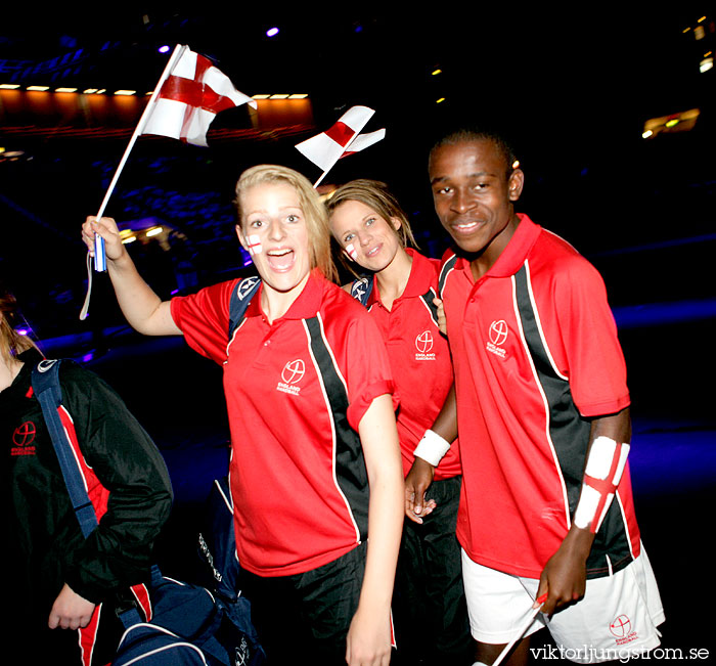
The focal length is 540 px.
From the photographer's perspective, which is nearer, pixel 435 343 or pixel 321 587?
pixel 321 587

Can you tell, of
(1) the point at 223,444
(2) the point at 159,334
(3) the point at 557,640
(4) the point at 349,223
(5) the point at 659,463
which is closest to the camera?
(3) the point at 557,640

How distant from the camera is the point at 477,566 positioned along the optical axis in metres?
2.15

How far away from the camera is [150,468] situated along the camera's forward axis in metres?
1.80

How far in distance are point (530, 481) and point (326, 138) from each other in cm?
214

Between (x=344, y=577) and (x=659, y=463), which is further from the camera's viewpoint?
(x=659, y=463)

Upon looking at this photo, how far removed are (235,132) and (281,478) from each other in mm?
20508

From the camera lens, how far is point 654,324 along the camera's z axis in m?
9.47

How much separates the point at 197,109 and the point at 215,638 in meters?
2.19

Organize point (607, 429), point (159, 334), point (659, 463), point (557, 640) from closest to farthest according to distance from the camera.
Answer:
point (607, 429) < point (557, 640) < point (159, 334) < point (659, 463)

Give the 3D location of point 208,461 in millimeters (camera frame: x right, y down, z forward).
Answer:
(-1660, 1428, 6020)

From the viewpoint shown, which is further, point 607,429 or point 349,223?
point 349,223

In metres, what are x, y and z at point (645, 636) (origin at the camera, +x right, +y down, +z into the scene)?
(1.00, 1.05, 1.88)

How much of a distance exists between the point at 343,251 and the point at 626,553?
2081 mm

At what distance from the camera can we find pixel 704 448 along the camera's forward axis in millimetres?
4746

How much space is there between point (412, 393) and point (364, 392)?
1.08 m

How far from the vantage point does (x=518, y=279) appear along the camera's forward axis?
1.84m

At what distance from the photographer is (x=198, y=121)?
8.10ft

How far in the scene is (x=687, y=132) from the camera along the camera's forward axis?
21.5 metres

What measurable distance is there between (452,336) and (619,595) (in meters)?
1.08

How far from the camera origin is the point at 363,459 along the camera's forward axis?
181 centimetres

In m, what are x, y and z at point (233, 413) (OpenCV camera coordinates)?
(-0.43, 0.28, 1.89)

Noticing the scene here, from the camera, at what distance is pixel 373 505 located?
1.57 meters
